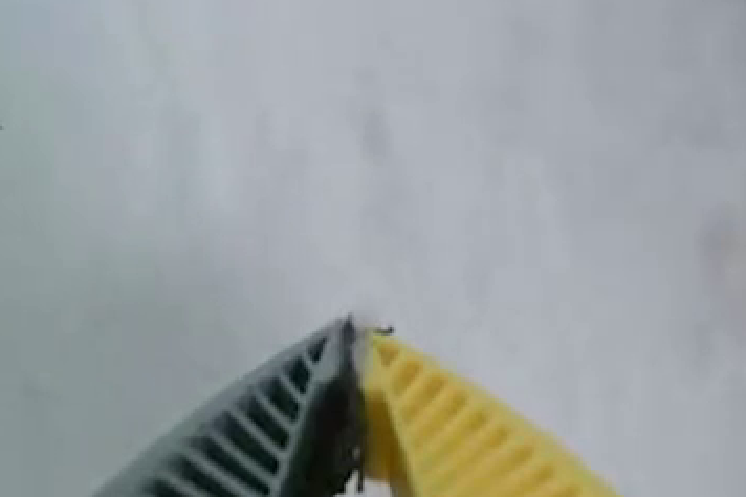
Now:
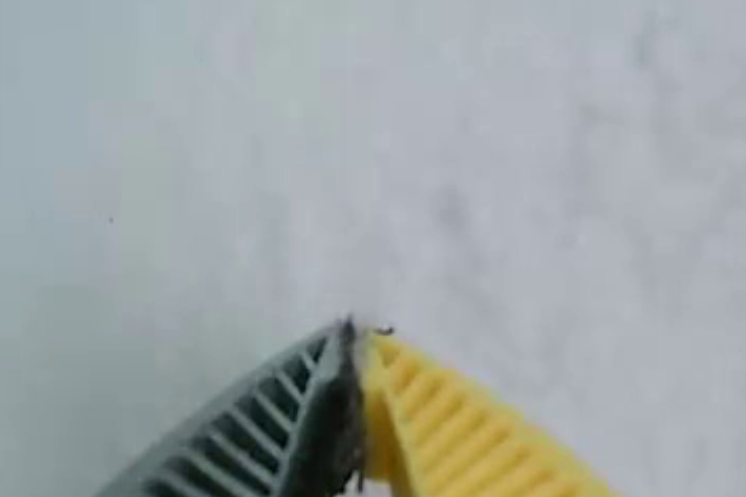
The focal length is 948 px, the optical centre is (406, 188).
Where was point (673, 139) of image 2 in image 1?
[613, 77]
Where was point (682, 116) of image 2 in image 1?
[623, 52]
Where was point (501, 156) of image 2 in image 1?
[437, 92]
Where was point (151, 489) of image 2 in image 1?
on the gripper
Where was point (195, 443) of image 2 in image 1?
on the gripper
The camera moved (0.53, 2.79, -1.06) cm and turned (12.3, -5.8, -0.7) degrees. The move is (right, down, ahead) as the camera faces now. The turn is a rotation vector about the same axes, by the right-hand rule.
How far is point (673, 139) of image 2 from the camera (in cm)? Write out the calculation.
Same point in image 1: (613, 77)
Lens distortion: small
With the camera's turn undone = (613, 77) rotated by (-12.3, 5.8, 0.7) degrees = (716, 284)
Shift in y = 284 - 139 = 145 px
Pixels from centre = 284 - 188 = 96 px
Depth = (focal length * move down - pixels from centre * move ahead) / shift = (948 * 2.79 - 96 * (-1.06)) / 145 = (2644.92 - (-101.76)) / 145 = 2746.68 / 145 = 18.9 cm
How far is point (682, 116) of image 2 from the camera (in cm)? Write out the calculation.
Same point in image 1: (623, 52)
Lens distortion: small
With the camera's turn undone = (623, 52) rotated by (-12.3, 5.8, 0.7) degrees = (725, 259)
Shift in y = 259 - 116 = 143 px
Pixels from centre = 259 - 188 = 71 px
Depth = (focal length * move down - pixels from centre * move ahead) / shift = (948 * 2.79 - 71 * (-1.06)) / 143 = (2644.92 - (-75.26)) / 143 = 2720.18 / 143 = 19.0 cm
